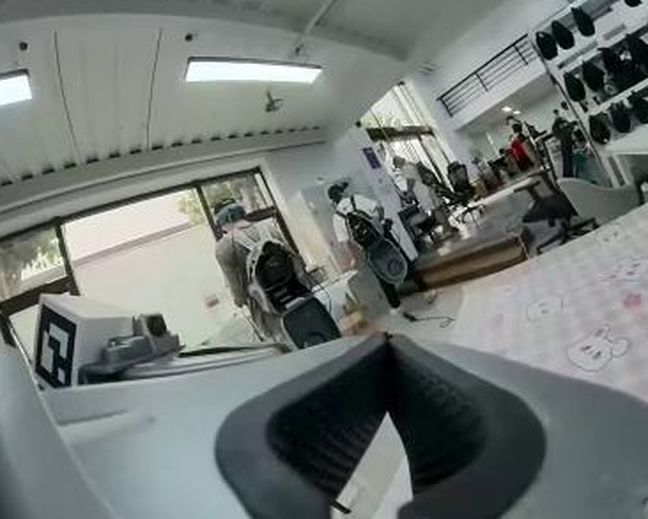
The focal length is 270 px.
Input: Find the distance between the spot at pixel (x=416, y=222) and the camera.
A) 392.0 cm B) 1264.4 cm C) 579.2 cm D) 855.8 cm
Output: A)
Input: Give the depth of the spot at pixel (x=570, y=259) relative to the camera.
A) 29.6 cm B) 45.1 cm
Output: B)
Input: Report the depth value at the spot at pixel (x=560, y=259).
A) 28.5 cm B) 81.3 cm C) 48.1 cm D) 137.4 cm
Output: C)
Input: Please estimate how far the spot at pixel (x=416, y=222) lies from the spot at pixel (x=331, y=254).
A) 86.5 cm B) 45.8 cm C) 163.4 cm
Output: C)
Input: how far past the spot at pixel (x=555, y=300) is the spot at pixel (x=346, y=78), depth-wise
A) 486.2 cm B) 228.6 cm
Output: B)
